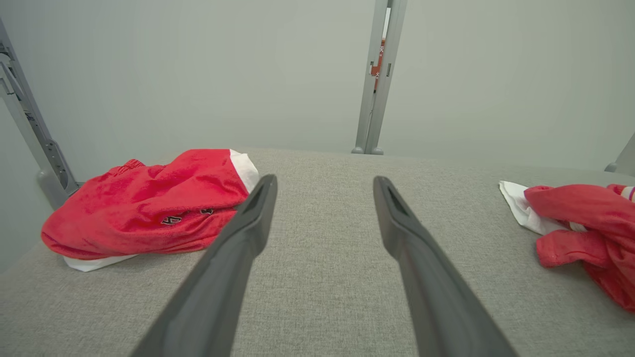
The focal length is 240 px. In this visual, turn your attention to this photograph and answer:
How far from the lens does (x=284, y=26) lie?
2.004 feet

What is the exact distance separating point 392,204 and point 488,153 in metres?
0.91

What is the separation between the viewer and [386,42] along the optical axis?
2.091 feet

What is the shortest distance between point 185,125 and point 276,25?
0.40m

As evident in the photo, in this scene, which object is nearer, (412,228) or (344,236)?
(412,228)

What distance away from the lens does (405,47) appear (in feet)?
2.10

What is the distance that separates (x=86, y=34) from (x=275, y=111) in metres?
0.52

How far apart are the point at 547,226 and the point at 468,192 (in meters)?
0.10

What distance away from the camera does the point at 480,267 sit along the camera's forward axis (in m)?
0.23

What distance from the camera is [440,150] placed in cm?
79.6

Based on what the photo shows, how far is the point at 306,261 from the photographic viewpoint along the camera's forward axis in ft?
0.76

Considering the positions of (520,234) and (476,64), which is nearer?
(520,234)

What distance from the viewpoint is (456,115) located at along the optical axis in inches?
29.04

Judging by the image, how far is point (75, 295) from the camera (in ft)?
0.63

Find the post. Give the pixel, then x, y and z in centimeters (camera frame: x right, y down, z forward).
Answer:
(369, 98), at (15.3, -21.0, 70.9)

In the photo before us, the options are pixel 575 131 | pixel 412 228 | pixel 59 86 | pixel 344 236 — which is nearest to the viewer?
pixel 412 228

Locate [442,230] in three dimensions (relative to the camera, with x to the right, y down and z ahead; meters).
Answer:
(0.144, 0.069, 0.276)

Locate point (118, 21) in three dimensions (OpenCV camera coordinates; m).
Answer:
(-0.502, -0.377, 0.587)
